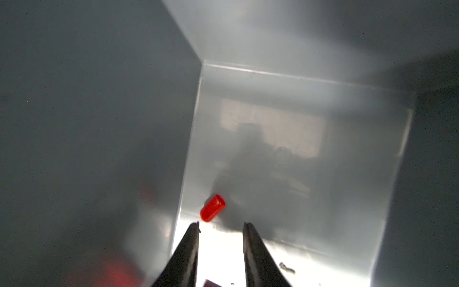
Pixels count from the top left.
Range to the red cap located at (215, 205)? Round it.

4 in

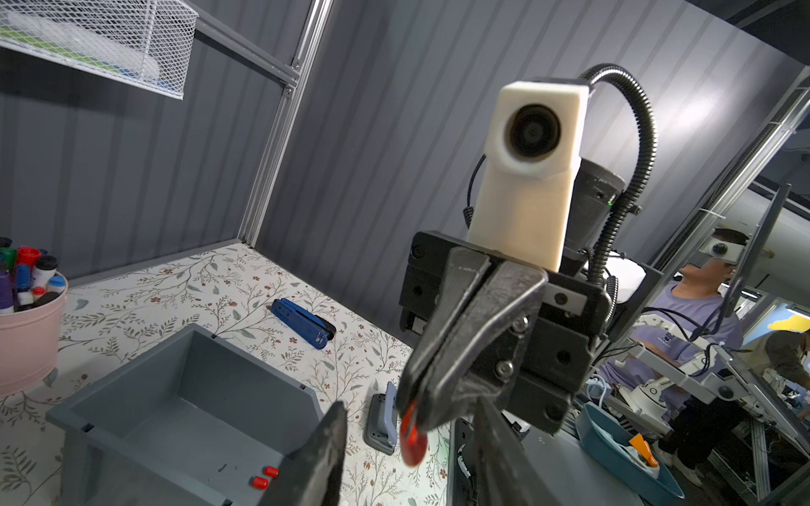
Range to the bare screw located at (504, 367)? Round it.

5 in

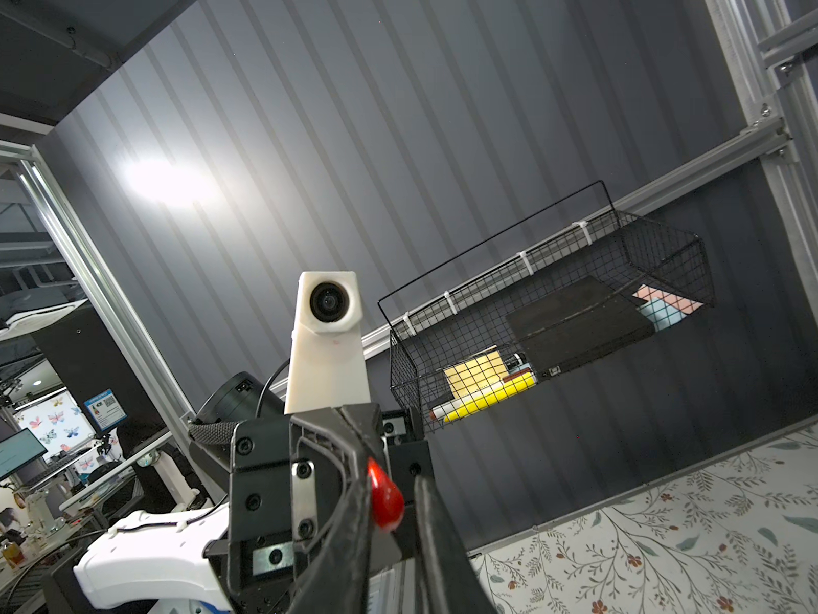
Range to the screw located at (243, 446)? Round it.

6 in

